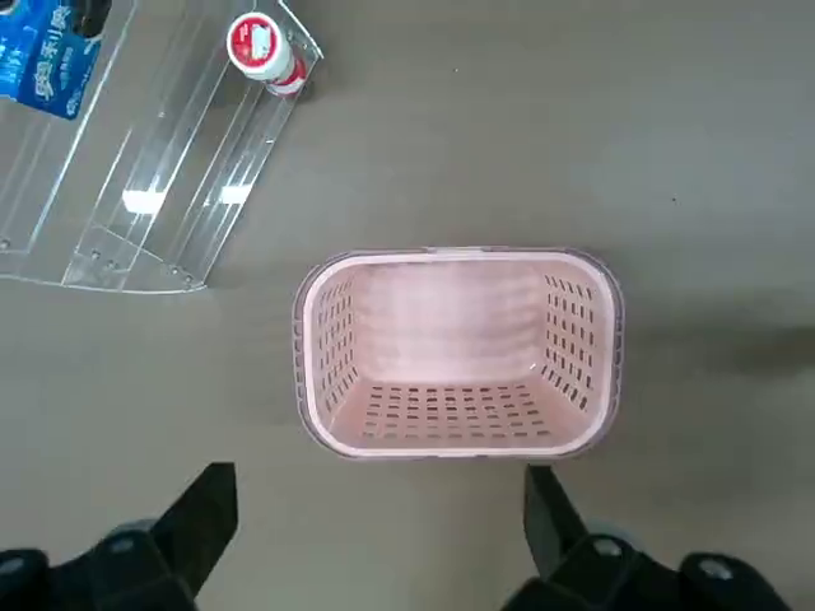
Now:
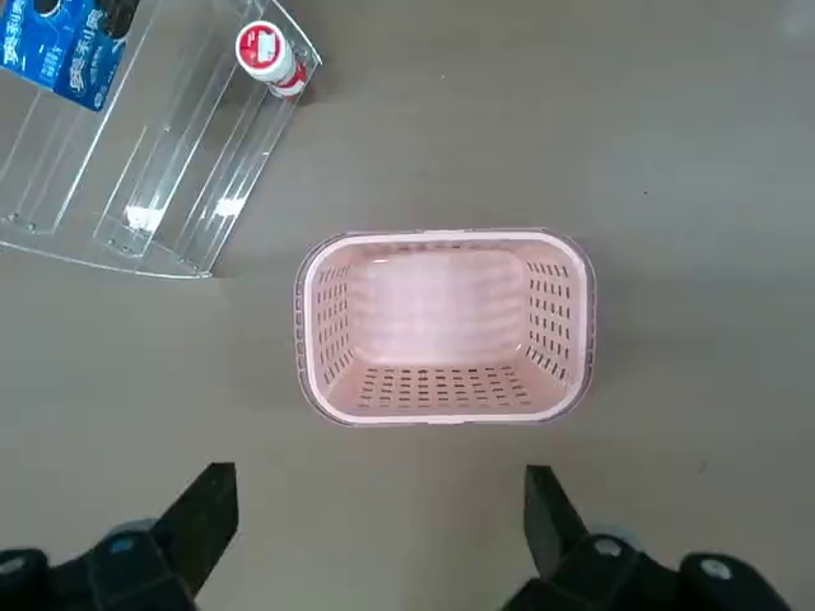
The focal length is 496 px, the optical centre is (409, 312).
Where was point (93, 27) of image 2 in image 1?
[60, 26]
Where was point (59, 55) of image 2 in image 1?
[21, 59]
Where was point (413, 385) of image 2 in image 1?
[421, 407]
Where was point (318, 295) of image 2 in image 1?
[320, 318]
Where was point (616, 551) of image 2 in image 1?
on the gripper
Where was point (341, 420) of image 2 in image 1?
[344, 453]
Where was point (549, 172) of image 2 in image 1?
[570, 177]
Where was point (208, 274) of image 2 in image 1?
[202, 285]
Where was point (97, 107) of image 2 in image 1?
[70, 115]
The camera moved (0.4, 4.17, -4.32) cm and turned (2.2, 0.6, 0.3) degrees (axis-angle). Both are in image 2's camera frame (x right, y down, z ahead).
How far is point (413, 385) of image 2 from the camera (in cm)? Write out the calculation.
Match in image 1: (421, 407)
Lens distortion: small
Without the rotation = (421, 407) rotated by (-2.2, -0.6, -0.3) degrees = (416, 427)
Disparity in y = 427 − 385 = 42 px
Pixels from centre = 427 − 312 = 115 px
Depth = (focal length × move down − pixels from centre × move ahead) / disparity = (496 × 4.17 − 115 × (-4.32)) / 42 = (2068.32 − (-496.8)) / 42 = 2565.12 / 42 = 61.1 cm
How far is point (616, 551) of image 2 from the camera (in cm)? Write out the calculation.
Match in image 1: it moves with the camera, so can't triangulate
Depth by eye ≈ 9.3 cm
